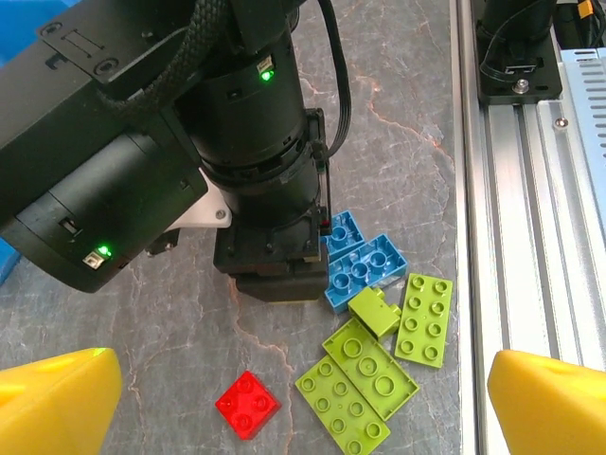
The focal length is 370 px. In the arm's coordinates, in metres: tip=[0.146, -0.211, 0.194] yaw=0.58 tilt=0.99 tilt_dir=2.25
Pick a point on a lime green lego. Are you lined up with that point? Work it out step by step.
Lime green lego: at (354, 426)
Where the gripper would land if lowered vertically: (348, 414)
Offset right in the image ≈ 0.003 m
Offset up in the image ≈ -0.007 m
Image right, in the arm's axes = (cos(yaw), sin(yaw)) = (cos(0.58), sin(0.58)) = (0.836, 0.548)
Image up, in the arm's axes = (-sin(yaw), cos(yaw)) = (-0.548, 0.836)
Move = offset right × image right + offset up × image up = 0.003 × (0.836, 0.548) + (-0.007) × (-0.548, 0.836) = (0.006, -0.004) m
Target = tip + move = (0.146, -0.211) + (0.006, -0.004) = (0.152, -0.215) m
Length of the move = √(0.006² + (-0.004)²) = 0.007 m
Lined up (within 0.02 m)? 0.007 < 0.02, so yes
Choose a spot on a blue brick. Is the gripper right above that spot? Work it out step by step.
Blue brick: at (375, 264)
Where the gripper would land if lowered vertically: (348, 414)
Offset right in the image ≈ 0.026 m
Offset up in the image ≈ 0.102 m
Image right, in the arm's axes = (cos(yaw), sin(yaw)) = (cos(0.58), sin(0.58)) = (0.836, 0.548)
Image up, in the arm's axes = (-sin(yaw), cos(yaw)) = (-0.548, 0.836)
Move = offset right × image right + offset up × image up = 0.026 × (0.836, 0.548) + 0.102 × (-0.548, 0.836) = (-0.034, 0.100) m
Target = tip + move = (0.146, -0.211) + (-0.034, 0.100) = (0.112, -0.111) m
Length of the move = √((-0.034)² + 0.100²) = 0.106 m
Lined up (within 0.02 m)? 0.106 ≥ 0.02, so no
